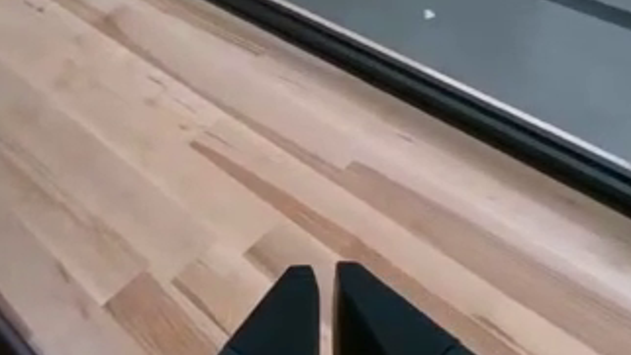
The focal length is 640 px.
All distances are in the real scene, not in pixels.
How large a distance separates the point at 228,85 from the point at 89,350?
0.255 meters

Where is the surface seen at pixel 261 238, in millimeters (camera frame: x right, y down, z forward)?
(-39, 42, 446)

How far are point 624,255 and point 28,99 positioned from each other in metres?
0.497

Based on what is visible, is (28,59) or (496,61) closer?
(28,59)

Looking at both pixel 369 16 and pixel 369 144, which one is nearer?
pixel 369 144

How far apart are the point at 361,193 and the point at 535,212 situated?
11.7cm

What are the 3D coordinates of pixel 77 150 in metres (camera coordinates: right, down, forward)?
(-0.200, -0.023, 0.519)

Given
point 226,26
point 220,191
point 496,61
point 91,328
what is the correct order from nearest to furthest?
point 91,328
point 220,191
point 226,26
point 496,61

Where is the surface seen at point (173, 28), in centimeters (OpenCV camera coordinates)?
(-14.0, -14.6, 61.4)

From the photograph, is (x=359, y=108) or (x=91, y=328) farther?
(x=359, y=108)

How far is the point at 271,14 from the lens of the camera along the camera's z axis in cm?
59.7

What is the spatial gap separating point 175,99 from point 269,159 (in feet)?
0.382

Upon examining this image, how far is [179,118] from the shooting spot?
0.531 meters

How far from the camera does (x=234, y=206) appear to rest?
1.531 ft

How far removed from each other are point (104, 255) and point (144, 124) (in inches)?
5.19

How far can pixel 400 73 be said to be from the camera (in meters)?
0.525

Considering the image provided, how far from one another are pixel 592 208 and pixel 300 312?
40.0cm

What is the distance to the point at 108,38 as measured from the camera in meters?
0.615

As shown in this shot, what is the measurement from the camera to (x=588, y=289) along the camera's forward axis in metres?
0.401

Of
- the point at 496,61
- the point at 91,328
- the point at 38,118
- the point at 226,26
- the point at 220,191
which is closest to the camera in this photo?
the point at 91,328

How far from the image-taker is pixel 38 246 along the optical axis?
0.457 metres

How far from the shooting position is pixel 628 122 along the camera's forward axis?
1.632 m

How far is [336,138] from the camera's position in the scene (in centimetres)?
50.1
